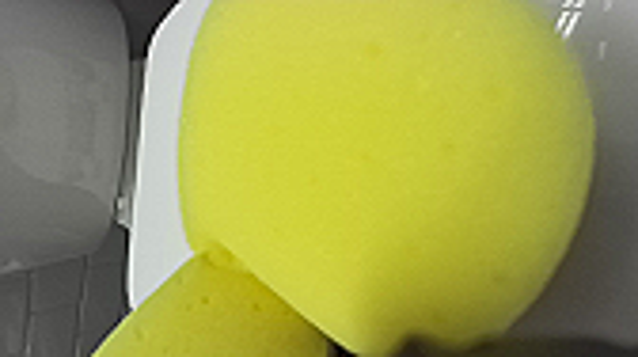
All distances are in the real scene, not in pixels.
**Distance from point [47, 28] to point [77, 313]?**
546 mm.

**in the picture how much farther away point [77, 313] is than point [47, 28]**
302 mm.

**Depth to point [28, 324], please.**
588 mm.

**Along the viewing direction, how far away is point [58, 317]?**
621 mm.

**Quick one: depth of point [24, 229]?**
374 mm.

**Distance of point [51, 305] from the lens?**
606 mm.

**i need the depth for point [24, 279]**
566 mm.

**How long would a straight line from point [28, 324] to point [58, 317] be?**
44 mm.

